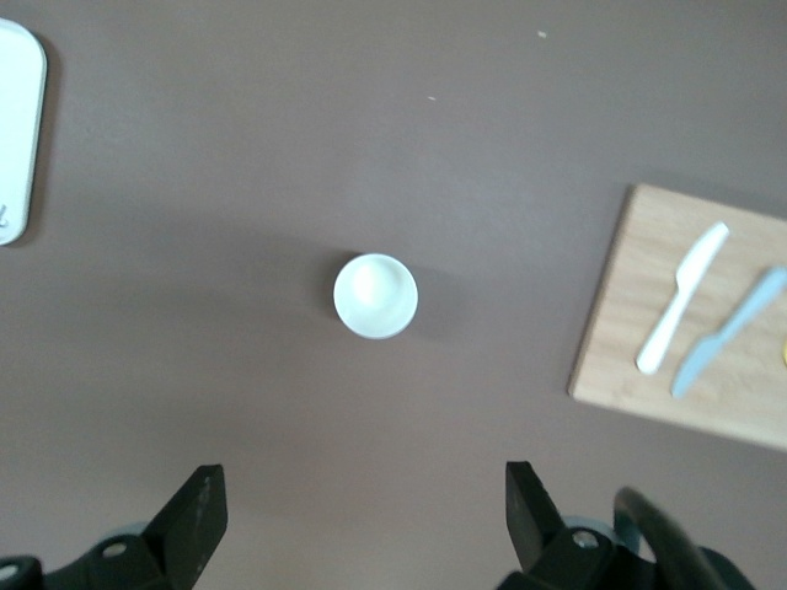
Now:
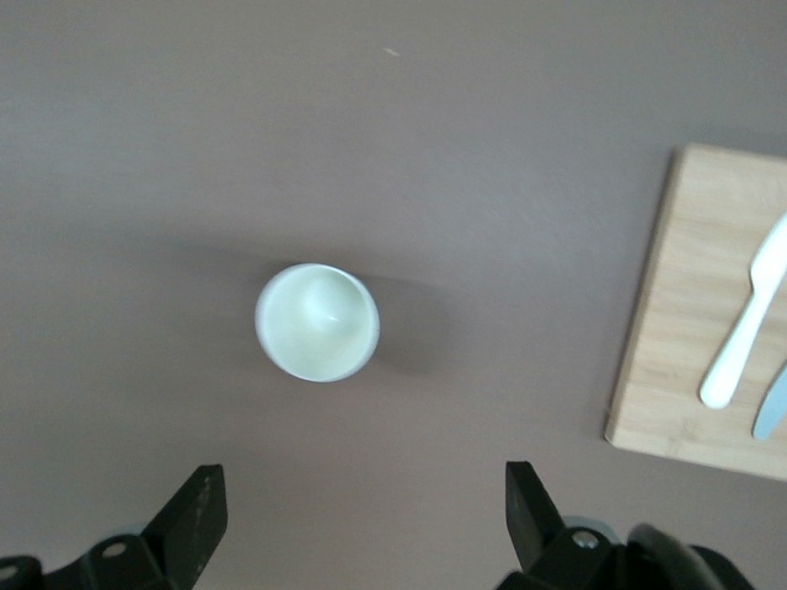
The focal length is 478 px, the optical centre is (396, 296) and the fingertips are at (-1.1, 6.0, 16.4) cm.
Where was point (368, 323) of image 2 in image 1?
[411, 298]
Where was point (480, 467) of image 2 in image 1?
[476, 411]
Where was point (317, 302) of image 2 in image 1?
[369, 282]
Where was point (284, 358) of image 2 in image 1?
[349, 320]
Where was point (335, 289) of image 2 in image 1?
[387, 273]
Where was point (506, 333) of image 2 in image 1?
[502, 311]
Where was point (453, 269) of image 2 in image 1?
[467, 263]
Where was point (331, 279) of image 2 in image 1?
[385, 266]
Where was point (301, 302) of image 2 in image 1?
[363, 282]
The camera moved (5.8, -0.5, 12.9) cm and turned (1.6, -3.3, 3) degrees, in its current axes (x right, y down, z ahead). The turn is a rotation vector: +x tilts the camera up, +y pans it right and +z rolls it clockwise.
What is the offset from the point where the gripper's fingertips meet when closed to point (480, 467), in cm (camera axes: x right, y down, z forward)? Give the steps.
Same point in image 1: (476, 411)
Lens distortion: small
With the camera's turn undone = (476, 411) rotated by (-1.6, 3.3, -3) degrees = (512, 421)
Shift in y = 421 - 467 = -46 px
Pixels from centre = 421 - 296 = 125 px
Depth = (focal length · move down - pixels from centre · move ahead) / shift = (478 · (-0.5) - 125 · 12.9) / (-46) = (-239 - 1612.5) / (-46) = -1851.5 / (-46) = 40.2 cm
Right of the camera = (x - centre x) · depth / focal length = (480 - 396) · 40.2 / 478 = 7.1 cm
Down from the camera = (y - centre y) · depth / focal length = (467 - 296) · 40.2 / 478 = 14.4 cm
From the fingertips = (right, down, depth) - fingertips = (7.1, 14.4, 40.2) - (-1.1, 6.0, 16.4) = (8.2, 8.4, 23.8) cm
Between the fingers? no
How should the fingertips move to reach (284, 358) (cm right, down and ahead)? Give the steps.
Same point in image 1: (349, 320)
Lens distortion: small
With the camera's turn undone = (349, 320) rotated by (-1.6, 3.3, -3) degrees = (378, 335)
Shift in x = 378 - 284 = 94 px
Pixels from centre = 378 - 396 = -18 px
Depth = (focal length · move right - pixels from centre · move ahead) / shift = (478 · 5.8 - (-18) · 12.9) / 94 = (2772.4 - (-232.2)) / 94 = 3004.6 / 94 = 32.0 cm
Right of the camera = (x - centre x) · depth / focal length = (284 - 396) · 32.0 / 478 = -7.5 cm
Down from the camera = (y - centre y) · depth / focal length = (358 - 296) · 32.0 / 478 = 4.2 cm
From the fingertips = (right, down, depth) - fingertips = (-7.5, 4.2, 32.0) - (-1.1, 6.0, 16.4) = (-6.4, -1.8, 15.6) cm
Between the fingers? no
